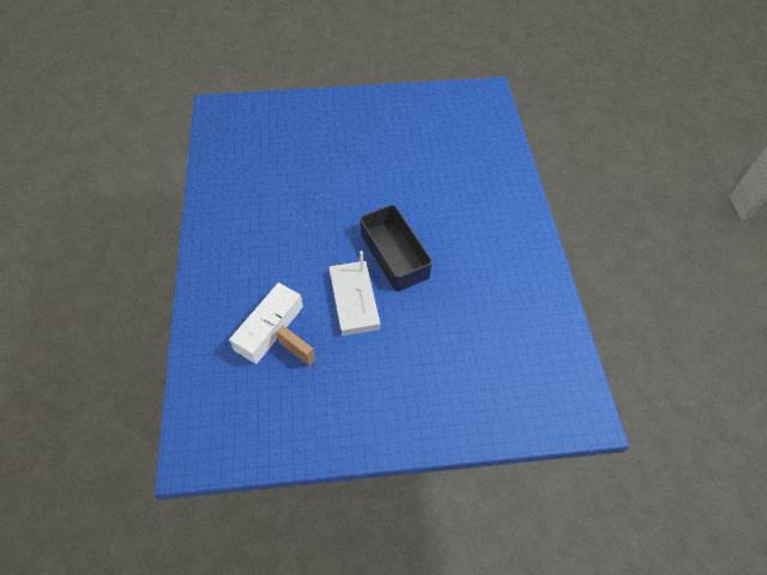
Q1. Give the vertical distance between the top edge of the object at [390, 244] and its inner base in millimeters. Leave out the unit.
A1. 48

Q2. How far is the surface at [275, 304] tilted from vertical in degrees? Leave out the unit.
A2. 90

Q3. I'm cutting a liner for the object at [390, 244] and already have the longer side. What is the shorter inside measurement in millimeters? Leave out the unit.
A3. 74

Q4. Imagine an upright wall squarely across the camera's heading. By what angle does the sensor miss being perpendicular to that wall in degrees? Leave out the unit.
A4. 33

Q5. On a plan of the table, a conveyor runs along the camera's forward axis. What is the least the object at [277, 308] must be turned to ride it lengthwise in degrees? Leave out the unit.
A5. 31

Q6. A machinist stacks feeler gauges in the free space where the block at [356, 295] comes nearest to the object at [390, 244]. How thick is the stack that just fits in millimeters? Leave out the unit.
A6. 25

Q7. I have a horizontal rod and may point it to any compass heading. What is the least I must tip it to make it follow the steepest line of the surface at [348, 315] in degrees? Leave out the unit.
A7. 0

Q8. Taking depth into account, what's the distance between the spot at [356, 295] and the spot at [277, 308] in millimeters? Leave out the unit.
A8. 150

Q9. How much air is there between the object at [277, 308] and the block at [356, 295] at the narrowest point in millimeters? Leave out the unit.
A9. 62

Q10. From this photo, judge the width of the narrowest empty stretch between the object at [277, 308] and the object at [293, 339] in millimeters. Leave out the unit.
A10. 9

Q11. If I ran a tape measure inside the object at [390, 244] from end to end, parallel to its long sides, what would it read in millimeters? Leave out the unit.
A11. 158

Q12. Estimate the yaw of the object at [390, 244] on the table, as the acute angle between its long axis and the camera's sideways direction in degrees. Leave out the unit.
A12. 63

